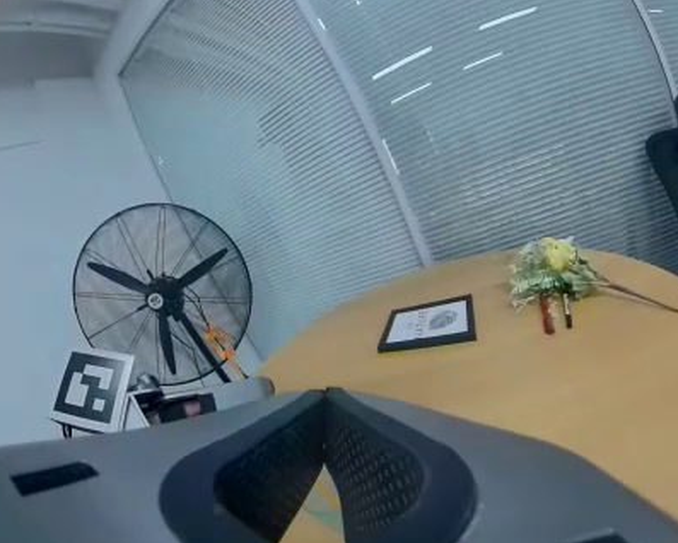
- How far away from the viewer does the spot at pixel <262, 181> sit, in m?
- 1.002 m.
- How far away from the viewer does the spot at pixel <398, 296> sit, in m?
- 0.756 m.
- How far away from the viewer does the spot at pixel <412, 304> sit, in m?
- 0.669 m.
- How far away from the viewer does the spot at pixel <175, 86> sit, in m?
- 0.926 m.
